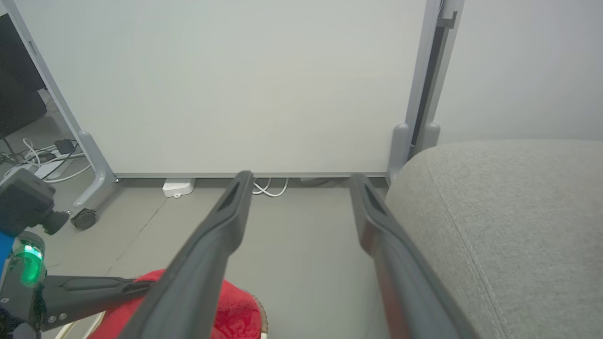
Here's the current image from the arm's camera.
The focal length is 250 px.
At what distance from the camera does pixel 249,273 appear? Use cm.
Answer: 59.7 cm
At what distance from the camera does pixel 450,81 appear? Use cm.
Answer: 58.7 cm
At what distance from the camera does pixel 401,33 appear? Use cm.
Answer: 53.4 cm
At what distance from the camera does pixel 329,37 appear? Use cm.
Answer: 54.9 cm
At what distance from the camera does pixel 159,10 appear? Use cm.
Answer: 53.7 cm
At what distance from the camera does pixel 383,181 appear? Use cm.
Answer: 82.0 cm
